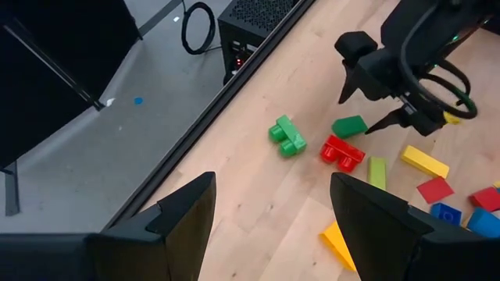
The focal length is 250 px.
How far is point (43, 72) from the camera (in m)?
1.072
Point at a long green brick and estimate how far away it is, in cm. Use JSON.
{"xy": [285, 135], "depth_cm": 42.6}
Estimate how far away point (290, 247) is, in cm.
37.7
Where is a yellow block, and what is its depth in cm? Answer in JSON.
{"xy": [414, 156], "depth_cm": 42.0}
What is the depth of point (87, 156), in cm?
129.7
